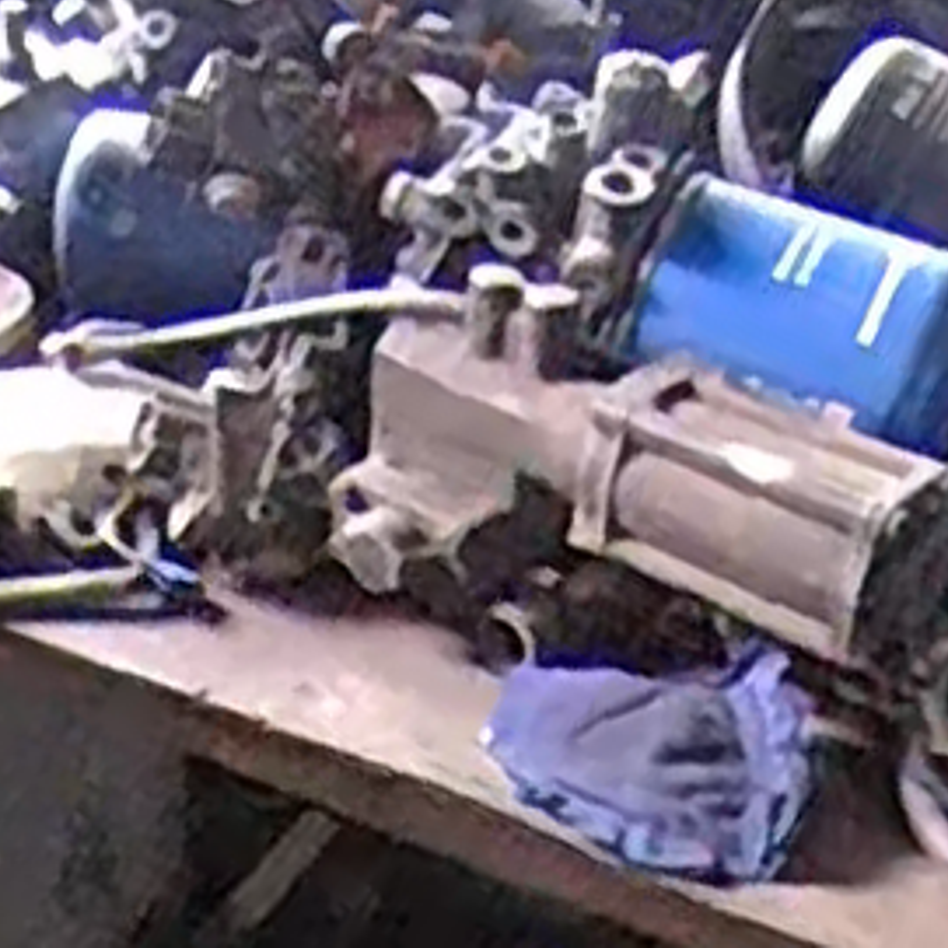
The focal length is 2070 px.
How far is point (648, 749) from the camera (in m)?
0.940
